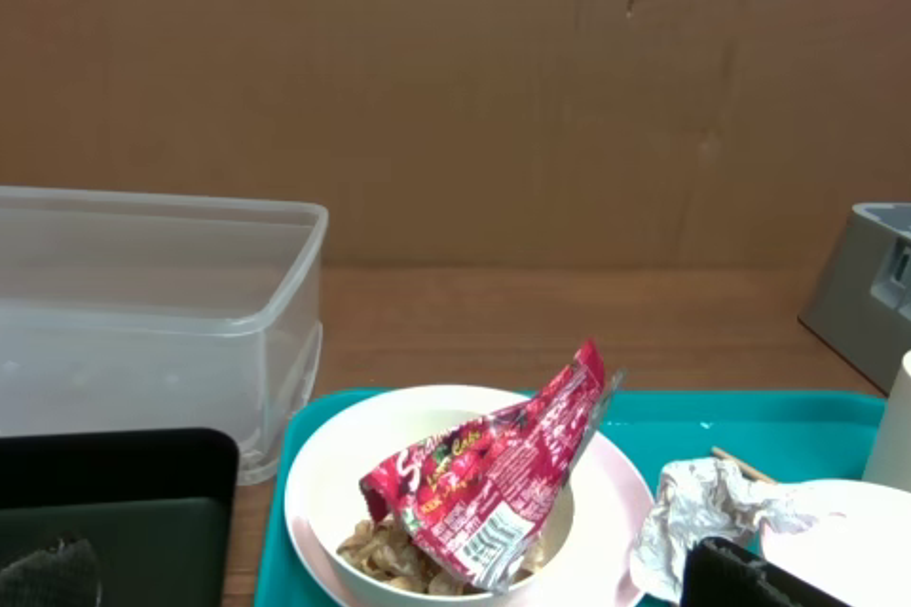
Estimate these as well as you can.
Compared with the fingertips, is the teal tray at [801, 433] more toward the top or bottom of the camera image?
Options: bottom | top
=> top
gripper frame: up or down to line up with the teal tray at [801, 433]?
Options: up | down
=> down
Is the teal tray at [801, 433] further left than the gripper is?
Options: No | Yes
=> No
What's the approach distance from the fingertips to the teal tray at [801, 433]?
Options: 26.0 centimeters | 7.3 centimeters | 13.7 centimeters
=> 26.0 centimeters
